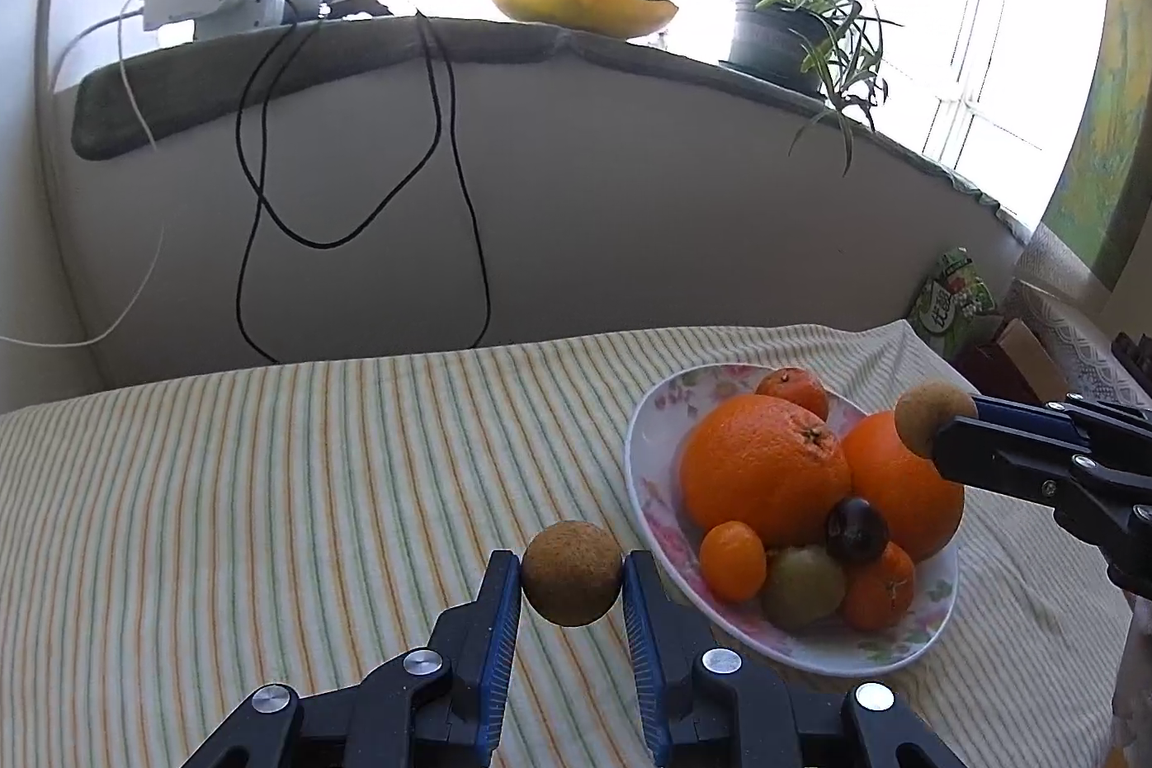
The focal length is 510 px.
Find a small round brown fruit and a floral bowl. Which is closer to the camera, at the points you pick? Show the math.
Small round brown fruit: at (572, 572), depth: about 11.0 cm
Floral bowl: at (644, 457), depth: about 20.9 cm
Depths: 11.0 < 20.9
Answer: small round brown fruit
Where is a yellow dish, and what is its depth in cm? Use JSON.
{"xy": [583, 3], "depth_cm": 30.8}
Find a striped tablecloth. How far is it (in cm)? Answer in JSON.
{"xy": [252, 515], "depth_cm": 18.2}
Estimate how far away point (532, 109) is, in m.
0.360
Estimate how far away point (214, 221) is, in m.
0.314
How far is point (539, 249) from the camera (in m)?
0.462
